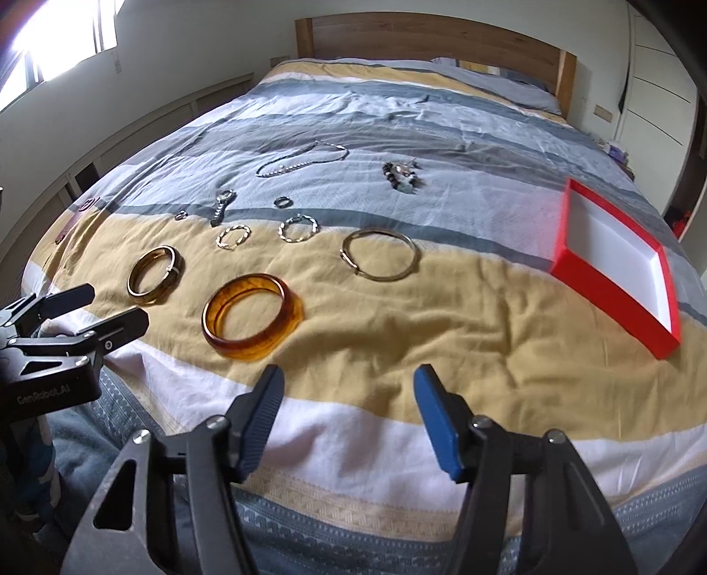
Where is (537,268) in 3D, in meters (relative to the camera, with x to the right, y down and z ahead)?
(0.191, -0.030, 0.229)

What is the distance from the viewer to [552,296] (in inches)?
8.14

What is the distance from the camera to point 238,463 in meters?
0.062

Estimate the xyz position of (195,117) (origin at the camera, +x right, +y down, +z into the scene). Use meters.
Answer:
(-0.994, -1.158, 1.250)

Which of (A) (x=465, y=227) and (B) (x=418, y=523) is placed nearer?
(B) (x=418, y=523)

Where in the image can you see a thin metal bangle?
[380, 253]

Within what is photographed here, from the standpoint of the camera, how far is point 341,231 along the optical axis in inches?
10.36

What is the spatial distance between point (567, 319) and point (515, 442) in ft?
0.641

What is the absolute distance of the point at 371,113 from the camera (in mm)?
553

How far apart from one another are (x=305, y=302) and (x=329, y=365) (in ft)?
0.176

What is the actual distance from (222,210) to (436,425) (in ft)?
1.097

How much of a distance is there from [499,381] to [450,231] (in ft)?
0.528

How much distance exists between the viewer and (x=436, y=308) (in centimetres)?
20.5

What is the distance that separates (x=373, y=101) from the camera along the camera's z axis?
670mm

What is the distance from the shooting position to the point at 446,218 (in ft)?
0.906

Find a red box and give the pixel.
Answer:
[619,266]

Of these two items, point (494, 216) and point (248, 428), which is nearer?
point (248, 428)

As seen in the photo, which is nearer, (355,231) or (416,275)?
(416,275)

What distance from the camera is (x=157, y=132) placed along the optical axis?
3.391 ft
